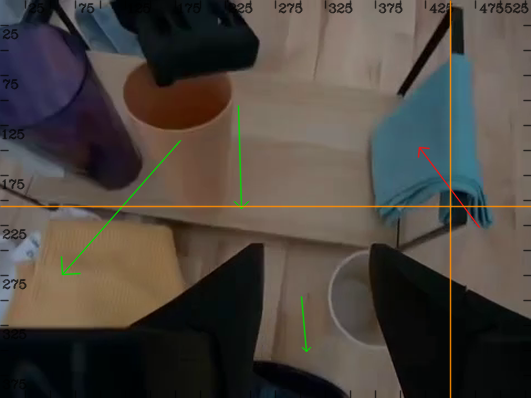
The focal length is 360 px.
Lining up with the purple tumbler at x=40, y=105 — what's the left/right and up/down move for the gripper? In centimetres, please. left: 22.3 centimetres; up: 3.0 centimetres
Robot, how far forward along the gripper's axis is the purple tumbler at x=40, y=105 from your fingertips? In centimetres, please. 21.3 centimetres
